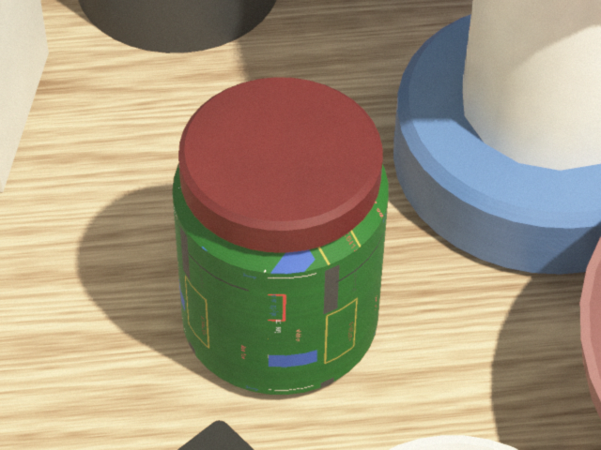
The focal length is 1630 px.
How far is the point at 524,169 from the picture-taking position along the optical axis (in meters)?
0.591

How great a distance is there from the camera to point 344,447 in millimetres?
557

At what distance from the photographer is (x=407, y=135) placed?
0.604 metres

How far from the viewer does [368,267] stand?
0.531 metres

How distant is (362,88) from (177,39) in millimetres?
78

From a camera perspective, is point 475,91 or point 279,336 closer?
point 279,336

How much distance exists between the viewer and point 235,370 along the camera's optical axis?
558 mm

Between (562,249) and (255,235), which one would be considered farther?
(562,249)

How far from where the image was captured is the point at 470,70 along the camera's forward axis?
1.928 feet

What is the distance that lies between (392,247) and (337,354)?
0.071 m

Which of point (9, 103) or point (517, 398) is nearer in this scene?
point (517, 398)

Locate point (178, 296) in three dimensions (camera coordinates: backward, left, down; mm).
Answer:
(-597, 44, 26)

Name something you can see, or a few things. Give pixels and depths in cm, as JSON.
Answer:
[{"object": "jar", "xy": [280, 233], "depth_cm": 49.8}]

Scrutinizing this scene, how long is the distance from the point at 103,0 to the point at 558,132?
20.2cm

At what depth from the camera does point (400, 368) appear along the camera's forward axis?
0.578 meters

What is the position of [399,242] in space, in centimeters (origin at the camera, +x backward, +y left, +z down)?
(-61.3, -3.7, 0.7)

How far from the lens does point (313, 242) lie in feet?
1.654

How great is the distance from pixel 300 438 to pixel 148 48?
0.642ft
